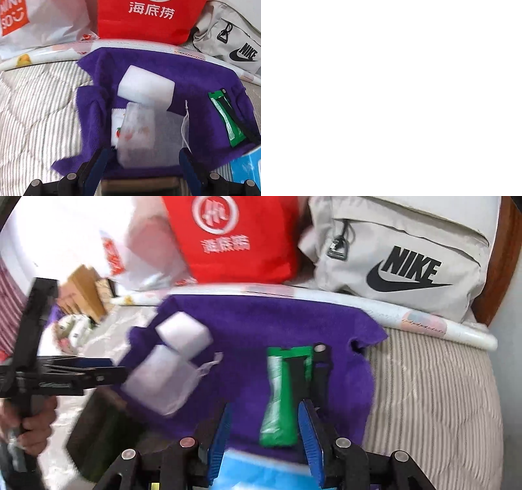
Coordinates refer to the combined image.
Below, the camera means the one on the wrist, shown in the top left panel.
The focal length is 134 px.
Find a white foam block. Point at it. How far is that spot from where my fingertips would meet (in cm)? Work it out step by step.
Where the fingertips would meet: pixel (142, 149), depth ≈ 13.1 cm
White foam block: pixel (146, 89), depth ≈ 19.2 cm
Forward = object depth − fingertip depth = 19.2 − 13.1 = 6.1 cm
Right of the fingertips ≈ 0.5 cm
Down from the fingertips ≈ -7.2 cm
Total distance = √(forward² + right² + down²) = √(6.1² + 0.5² + (-7.2)²) = 9.4 cm
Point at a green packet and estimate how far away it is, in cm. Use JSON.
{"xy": [227, 121], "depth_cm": 23.6}
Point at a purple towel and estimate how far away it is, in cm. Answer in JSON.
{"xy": [191, 85], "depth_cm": 26.0}
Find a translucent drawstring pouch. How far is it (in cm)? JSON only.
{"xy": [138, 135], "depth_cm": 18.3}
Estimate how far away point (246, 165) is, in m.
0.16
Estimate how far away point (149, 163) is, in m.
0.17
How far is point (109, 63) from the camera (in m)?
0.21
